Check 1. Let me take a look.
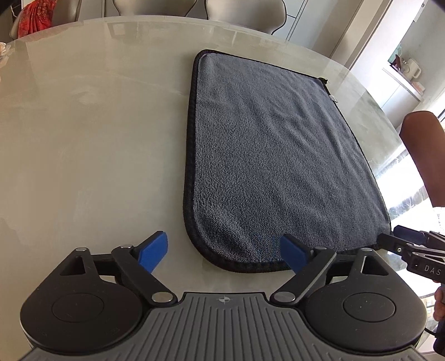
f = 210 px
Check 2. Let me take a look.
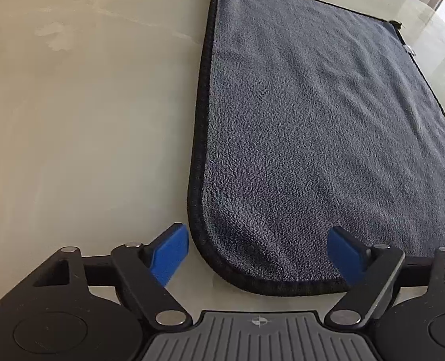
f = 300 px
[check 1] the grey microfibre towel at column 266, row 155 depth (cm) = 22.3
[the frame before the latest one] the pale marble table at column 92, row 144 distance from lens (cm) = 18.3
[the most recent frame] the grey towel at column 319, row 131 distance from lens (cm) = 21.7
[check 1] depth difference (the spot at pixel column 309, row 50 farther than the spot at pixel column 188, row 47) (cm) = 21.6
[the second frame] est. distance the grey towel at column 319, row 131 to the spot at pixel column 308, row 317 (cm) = 17.8
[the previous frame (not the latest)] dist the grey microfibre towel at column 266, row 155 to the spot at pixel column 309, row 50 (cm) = 60.0
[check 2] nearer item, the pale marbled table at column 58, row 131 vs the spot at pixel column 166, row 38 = pale marbled table at column 58, row 131
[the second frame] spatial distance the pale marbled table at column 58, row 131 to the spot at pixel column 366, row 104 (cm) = 25.9
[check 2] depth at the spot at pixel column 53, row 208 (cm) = 16.0
